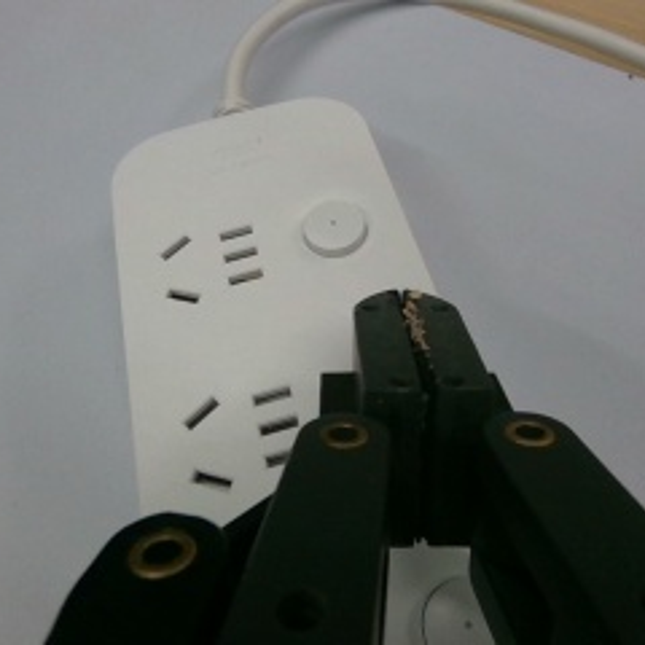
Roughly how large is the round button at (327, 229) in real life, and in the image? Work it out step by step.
Real size ≈ 1.4 cm
Edges: (305, 229), (366, 229)
Size in pixels = 366 − 305 = 61 px
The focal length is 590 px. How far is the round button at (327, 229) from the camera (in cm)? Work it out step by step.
Depth = focal length × real size ÷ size in pixels = 590 × 1.4 ÷ 61 = 13.5 cm
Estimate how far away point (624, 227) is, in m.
0.165
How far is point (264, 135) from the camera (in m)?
0.149
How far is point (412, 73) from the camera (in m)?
0.203
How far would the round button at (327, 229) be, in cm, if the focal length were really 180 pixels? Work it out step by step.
Depth = focal length × real size ÷ size in pixels = 180 × 1.4 ÷ 61 = 4.1 cm
